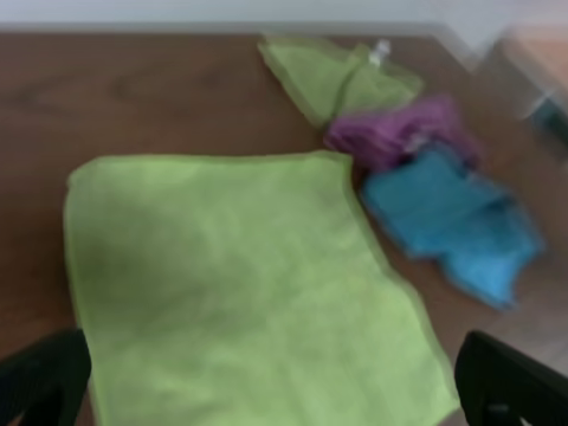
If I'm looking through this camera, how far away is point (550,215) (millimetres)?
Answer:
629 millimetres.
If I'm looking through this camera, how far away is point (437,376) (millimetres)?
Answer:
371 millimetres.
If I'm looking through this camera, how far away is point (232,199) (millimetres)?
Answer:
382 millimetres.
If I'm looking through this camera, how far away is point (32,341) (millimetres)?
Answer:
249 millimetres.
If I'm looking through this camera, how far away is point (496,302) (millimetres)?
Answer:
457 millimetres.
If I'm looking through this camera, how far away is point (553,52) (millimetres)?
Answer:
1184 millimetres.
